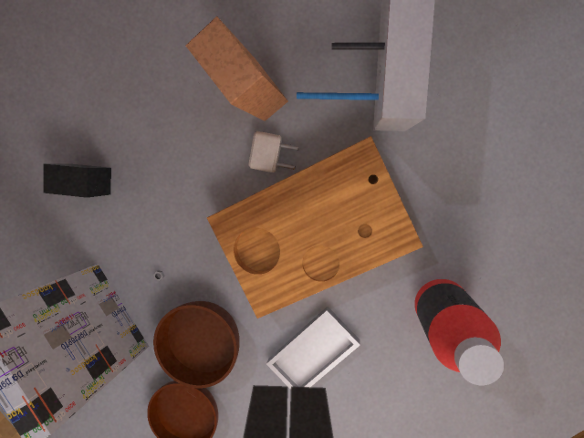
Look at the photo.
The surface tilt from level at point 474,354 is 0°.
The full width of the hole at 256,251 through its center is 1.8 in.
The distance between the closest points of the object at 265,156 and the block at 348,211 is 0.2 in.
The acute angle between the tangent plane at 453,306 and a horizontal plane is 90°.
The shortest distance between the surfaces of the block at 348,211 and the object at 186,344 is 1.3 in.
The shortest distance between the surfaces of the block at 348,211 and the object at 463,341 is 1.7 in.
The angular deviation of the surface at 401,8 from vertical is 90°.
